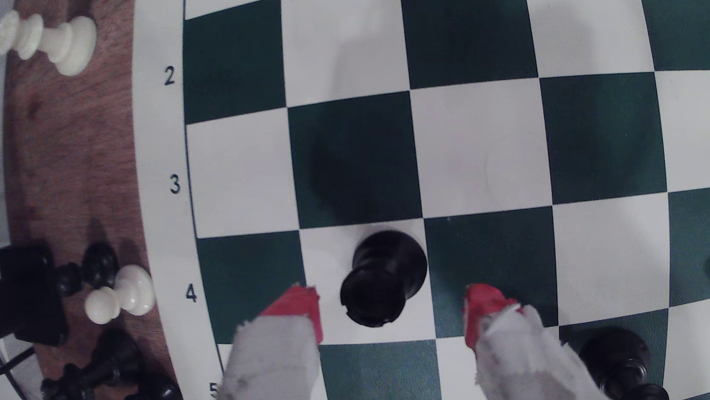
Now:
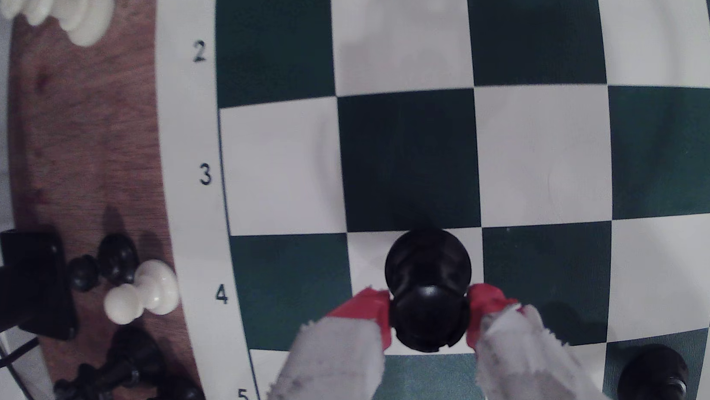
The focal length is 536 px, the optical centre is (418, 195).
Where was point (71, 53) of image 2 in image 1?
[59, 83]
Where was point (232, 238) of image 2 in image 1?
[198, 241]
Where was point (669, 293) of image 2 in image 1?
[621, 276]
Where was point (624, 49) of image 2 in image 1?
[553, 42]
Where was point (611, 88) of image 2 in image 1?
[542, 80]
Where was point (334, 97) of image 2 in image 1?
[285, 108]
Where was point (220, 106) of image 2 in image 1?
[187, 123]
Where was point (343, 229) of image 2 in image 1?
[296, 227]
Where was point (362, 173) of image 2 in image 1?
[313, 175]
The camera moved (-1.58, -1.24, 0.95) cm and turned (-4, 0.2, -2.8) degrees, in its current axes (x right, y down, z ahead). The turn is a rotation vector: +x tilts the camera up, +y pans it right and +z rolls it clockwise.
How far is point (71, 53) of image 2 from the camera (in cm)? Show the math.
In image 1: (59, 83)
Lens distortion: too large to triangulate
Estimated depth ≈ 14.8 cm
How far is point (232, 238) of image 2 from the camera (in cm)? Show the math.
In image 1: (198, 241)
Lens distortion: too large to triangulate
Estimated depth ≈ 15.1 cm
